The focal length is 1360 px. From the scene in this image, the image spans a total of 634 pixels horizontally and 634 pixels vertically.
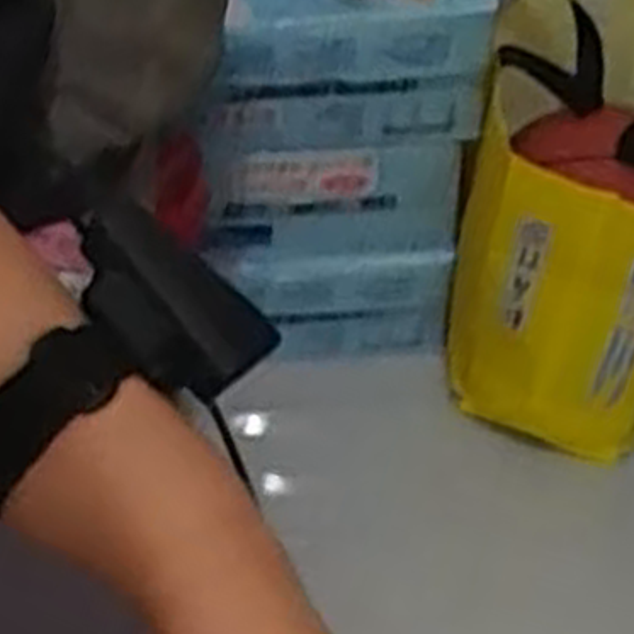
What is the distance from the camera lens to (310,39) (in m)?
0.95

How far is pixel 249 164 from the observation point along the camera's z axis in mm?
1038

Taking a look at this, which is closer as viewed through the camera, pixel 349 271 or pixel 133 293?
pixel 133 293

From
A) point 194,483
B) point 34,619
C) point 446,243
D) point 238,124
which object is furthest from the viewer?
point 446,243

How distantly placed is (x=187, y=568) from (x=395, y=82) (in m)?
0.64

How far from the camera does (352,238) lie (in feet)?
3.63

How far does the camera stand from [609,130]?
3.500 feet

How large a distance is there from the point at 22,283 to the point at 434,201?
702mm

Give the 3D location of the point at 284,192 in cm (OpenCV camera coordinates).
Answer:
(-2.5, -9.6, 106.3)

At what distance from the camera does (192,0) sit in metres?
0.69

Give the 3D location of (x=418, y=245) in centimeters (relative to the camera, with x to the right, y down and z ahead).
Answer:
(8.3, -5.8, 111.8)

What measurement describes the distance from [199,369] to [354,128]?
2.002 feet

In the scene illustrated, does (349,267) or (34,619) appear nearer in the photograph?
(34,619)

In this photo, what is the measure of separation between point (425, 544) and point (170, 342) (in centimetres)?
80.4

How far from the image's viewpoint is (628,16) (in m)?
1.15

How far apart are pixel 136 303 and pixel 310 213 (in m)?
0.66

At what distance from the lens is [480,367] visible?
111.6 centimetres

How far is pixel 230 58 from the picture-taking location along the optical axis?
950mm

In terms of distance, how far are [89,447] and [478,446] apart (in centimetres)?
81.1

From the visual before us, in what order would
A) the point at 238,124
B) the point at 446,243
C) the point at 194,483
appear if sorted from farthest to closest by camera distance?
the point at 446,243
the point at 238,124
the point at 194,483

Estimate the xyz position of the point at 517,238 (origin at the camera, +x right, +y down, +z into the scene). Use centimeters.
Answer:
(14.3, -5.6, 98.1)

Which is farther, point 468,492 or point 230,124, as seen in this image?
point 468,492

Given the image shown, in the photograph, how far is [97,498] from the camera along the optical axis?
0.40 meters
